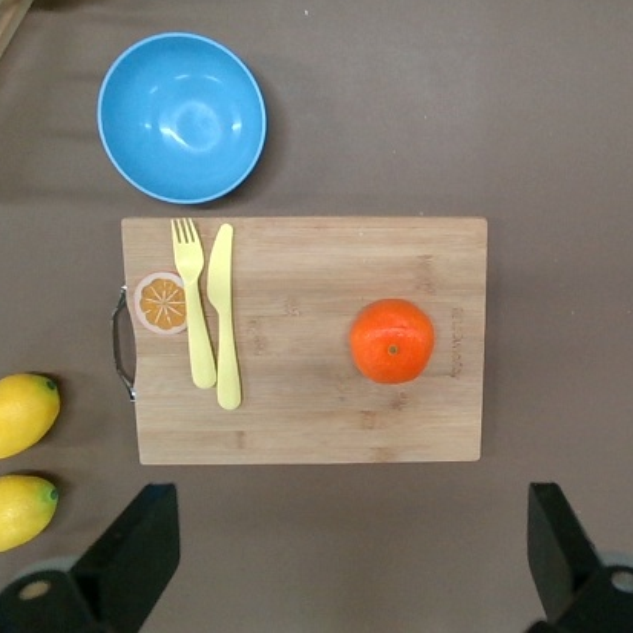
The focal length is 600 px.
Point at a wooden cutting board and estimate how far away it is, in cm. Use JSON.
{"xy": [307, 272], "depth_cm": 53.7}
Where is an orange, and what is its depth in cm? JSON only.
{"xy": [393, 334], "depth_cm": 49.0}
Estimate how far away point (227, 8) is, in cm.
50.8
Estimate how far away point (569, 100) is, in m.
0.533
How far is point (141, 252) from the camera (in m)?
0.528
